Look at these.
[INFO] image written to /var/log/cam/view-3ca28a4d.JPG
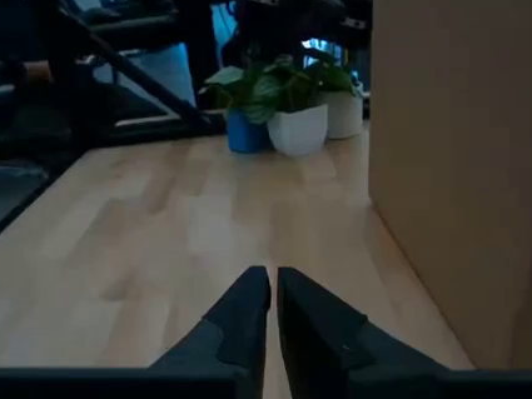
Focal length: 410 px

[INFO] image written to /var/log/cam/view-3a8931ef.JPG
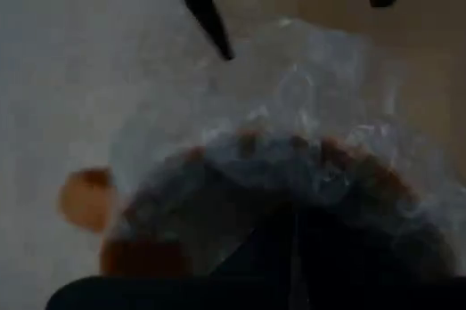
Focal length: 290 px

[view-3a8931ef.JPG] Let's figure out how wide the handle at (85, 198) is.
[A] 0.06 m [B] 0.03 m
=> [B]
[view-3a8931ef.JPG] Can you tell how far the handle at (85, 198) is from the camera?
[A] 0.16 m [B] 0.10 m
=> [A]
